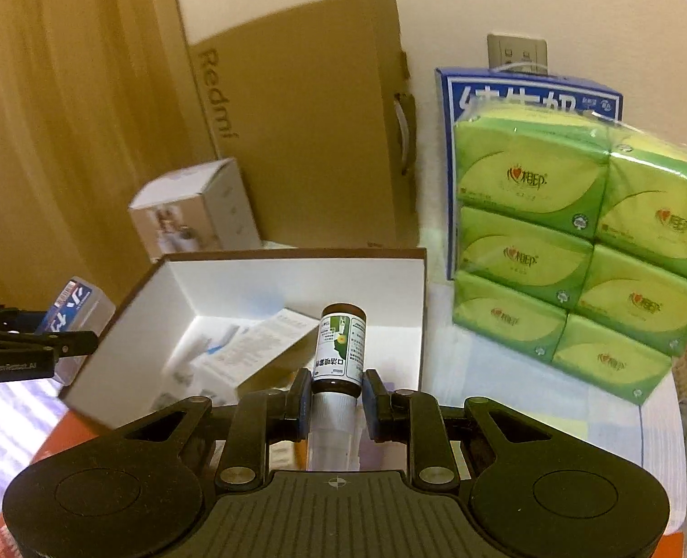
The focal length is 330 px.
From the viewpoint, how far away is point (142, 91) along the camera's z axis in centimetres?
42.8

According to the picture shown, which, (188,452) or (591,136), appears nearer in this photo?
(188,452)

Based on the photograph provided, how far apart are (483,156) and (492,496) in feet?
0.867

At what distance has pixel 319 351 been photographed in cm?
13.9

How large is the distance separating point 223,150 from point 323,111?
213 millimetres

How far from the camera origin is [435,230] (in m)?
0.550

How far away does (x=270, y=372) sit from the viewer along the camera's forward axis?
0.322 meters

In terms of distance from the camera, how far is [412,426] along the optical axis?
75mm

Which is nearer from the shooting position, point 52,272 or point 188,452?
point 188,452

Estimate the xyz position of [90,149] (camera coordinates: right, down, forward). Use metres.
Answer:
(-0.368, -0.197, 0.370)

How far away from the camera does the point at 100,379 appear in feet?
0.976

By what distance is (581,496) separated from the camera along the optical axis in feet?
0.134

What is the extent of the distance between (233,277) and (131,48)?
0.433 m

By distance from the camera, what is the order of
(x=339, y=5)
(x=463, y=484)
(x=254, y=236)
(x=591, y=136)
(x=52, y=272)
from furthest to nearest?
(x=254, y=236) → (x=52, y=272) → (x=339, y=5) → (x=591, y=136) → (x=463, y=484)

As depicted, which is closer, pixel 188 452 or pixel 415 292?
pixel 188 452

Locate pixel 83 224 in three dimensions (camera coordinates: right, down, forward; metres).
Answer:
(-0.377, -0.085, 0.384)

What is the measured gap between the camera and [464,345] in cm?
37.0

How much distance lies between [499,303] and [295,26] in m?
0.397

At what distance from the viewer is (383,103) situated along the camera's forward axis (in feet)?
1.143

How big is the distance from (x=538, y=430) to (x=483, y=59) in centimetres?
48.2

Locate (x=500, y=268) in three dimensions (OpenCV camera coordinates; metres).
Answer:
(0.154, -0.011, 0.308)

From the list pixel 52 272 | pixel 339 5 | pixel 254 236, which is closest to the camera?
pixel 339 5

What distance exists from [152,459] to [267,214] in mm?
532
